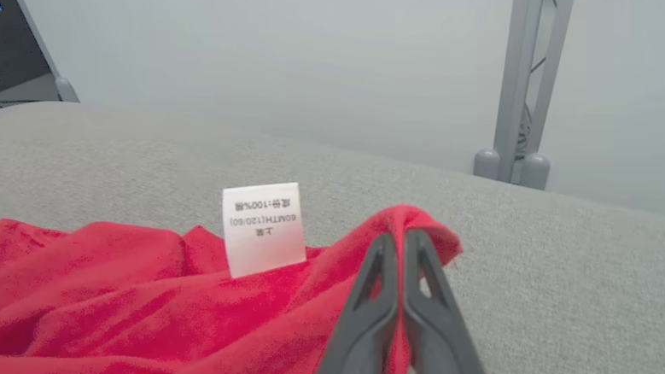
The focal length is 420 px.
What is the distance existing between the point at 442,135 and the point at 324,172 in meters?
0.339

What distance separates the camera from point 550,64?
53.0 cm

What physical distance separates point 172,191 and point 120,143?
0.134 metres

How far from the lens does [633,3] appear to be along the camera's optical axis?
0.445m

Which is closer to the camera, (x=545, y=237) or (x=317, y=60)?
(x=545, y=237)

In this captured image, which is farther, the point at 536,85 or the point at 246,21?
the point at 246,21

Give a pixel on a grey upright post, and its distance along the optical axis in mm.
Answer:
(539,20), 509 mm

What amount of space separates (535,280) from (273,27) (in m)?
0.595

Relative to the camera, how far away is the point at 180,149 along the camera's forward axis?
43.8 cm

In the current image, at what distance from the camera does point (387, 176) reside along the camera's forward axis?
14.55 inches

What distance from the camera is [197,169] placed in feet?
1.303

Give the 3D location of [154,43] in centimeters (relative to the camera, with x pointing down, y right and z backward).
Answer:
(-26.9, -33.1, -85.7)

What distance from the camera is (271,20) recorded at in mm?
699

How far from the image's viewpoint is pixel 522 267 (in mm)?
256

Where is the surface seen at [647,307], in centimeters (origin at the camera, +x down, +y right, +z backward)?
(7.1, 18.4, -22.0)

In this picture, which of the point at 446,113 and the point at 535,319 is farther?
the point at 446,113

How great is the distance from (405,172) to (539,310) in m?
0.182

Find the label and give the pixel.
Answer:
(263, 229)

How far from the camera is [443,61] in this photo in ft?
1.941

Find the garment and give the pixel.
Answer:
[105, 344]
